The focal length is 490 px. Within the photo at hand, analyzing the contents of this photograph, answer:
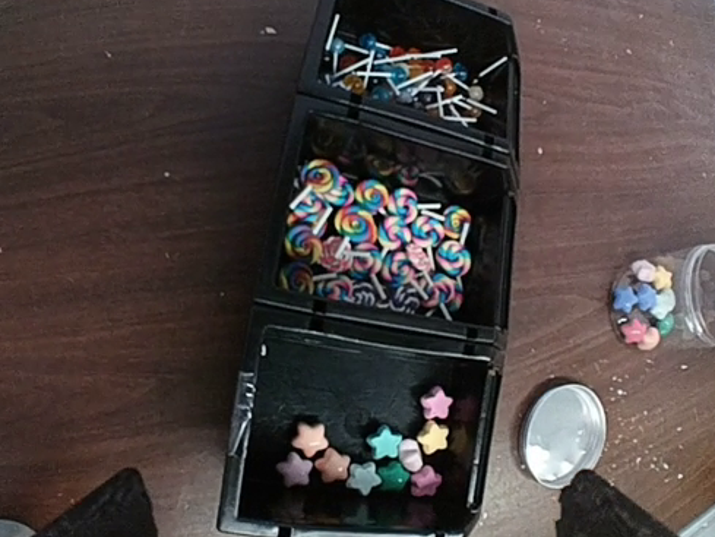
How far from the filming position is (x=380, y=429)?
319 millimetres

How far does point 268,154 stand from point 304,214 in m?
0.055

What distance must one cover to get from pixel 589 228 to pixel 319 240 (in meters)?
0.254

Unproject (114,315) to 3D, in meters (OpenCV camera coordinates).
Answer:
(-0.157, 0.031, 0.292)

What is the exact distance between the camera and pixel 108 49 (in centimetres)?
31.4

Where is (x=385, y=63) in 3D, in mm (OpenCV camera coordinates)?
(22, -158, 358)

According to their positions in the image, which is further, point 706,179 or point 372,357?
point 706,179

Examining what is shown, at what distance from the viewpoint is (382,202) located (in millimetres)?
347

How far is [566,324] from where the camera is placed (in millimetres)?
390

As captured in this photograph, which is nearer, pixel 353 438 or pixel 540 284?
pixel 353 438

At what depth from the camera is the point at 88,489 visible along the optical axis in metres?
0.269

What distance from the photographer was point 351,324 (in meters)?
0.255

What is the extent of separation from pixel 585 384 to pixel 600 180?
19.0 cm

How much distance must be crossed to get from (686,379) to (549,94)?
1.069 feet

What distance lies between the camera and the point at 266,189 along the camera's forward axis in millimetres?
334

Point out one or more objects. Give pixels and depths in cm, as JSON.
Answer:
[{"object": "black three-compartment tray", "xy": [247, 425], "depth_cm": 23.3}]

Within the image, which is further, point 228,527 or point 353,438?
point 353,438

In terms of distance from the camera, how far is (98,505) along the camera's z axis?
0.244 ft
